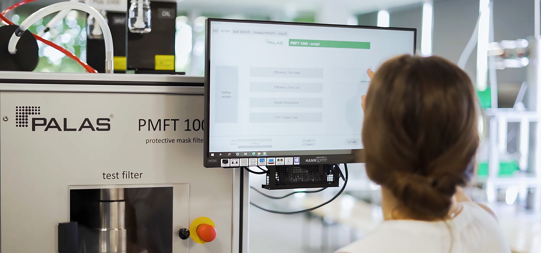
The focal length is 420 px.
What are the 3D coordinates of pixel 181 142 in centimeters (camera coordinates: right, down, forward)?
(-24, 4, 113)

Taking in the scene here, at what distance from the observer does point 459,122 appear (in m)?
0.65

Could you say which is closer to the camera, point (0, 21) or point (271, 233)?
point (0, 21)

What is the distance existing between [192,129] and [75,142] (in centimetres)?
29

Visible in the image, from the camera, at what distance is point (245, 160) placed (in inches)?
42.4

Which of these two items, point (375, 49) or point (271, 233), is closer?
point (375, 49)

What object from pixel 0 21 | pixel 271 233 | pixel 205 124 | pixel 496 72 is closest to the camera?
pixel 205 124

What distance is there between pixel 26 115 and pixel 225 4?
5.04 m

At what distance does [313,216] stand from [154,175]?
2884 millimetres

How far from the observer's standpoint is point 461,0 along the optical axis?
5.38m

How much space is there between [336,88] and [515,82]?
14.6 ft

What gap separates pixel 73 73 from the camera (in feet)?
3.42

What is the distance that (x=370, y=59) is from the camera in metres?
1.15

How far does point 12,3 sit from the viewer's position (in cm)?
538

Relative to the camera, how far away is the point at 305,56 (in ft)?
3.61

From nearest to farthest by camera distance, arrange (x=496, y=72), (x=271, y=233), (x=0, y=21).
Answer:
1. (x=0, y=21)
2. (x=271, y=233)
3. (x=496, y=72)

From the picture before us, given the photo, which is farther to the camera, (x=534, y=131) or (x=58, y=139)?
(x=534, y=131)

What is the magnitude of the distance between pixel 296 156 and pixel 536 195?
343 cm

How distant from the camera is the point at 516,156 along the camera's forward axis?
12.6 feet

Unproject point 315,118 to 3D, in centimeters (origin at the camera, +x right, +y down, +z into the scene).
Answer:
(12, -2, 112)

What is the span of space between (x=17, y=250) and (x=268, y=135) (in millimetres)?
697

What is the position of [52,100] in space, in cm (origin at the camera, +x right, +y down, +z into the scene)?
(-55, -7, 105)

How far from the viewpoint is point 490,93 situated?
12.2ft
